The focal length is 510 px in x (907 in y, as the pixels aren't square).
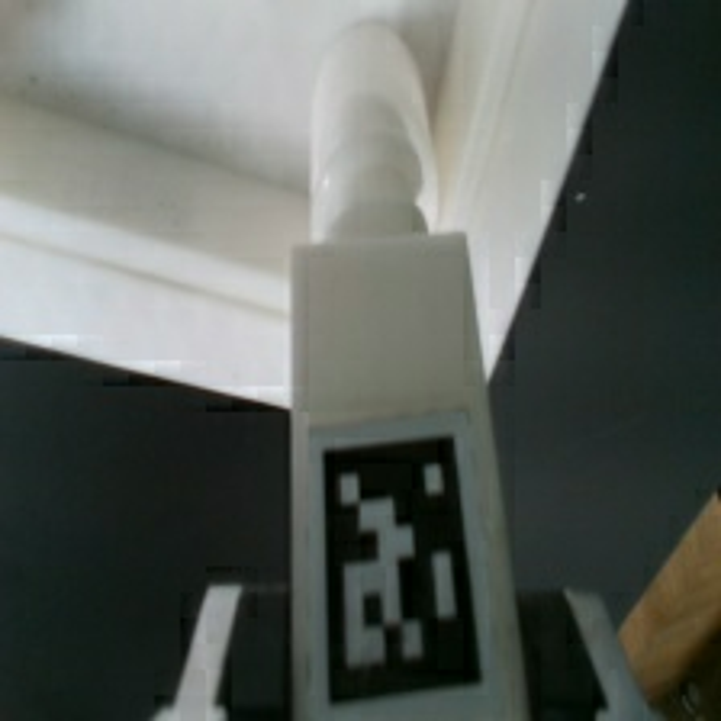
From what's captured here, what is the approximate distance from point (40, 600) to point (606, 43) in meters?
0.259

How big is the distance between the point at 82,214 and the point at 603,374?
0.603 ft

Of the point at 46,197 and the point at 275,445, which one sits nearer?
the point at 46,197

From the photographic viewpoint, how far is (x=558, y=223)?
0.569ft

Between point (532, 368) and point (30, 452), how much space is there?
0.641ft

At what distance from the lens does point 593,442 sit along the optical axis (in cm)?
21.9

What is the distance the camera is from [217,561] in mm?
232

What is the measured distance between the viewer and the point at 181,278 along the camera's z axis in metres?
0.137

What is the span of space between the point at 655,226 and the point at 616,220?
1.4 cm

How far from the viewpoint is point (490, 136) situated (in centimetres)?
12.6

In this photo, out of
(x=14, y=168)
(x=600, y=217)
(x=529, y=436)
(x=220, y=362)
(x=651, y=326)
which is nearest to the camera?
(x=14, y=168)

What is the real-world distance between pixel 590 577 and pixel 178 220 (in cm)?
22.5

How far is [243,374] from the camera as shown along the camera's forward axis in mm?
152

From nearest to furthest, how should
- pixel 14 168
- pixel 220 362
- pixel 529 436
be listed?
pixel 14 168
pixel 220 362
pixel 529 436

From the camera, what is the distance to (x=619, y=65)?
15.2 cm

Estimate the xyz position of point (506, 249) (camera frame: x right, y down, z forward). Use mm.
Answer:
(39, -16, 139)

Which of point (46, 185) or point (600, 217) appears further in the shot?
point (600, 217)

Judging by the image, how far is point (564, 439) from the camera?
0.713 feet

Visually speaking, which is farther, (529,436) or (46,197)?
(529,436)

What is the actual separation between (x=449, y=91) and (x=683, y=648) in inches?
84.04

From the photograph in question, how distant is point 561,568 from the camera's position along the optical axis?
0.257 m

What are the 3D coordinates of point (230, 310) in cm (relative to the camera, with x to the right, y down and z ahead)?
(-3.8, -0.7, 14.2)

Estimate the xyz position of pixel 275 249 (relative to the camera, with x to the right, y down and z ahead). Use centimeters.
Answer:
(-2.5, -1.7, 14.2)
